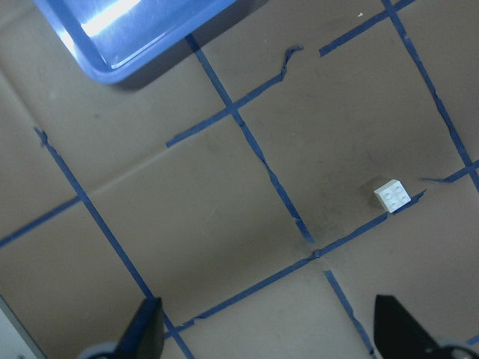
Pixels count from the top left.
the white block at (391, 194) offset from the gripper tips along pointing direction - 302 mm
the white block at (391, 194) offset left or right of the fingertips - Right: 184 mm
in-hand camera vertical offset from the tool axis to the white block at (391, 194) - Up: 8 mm
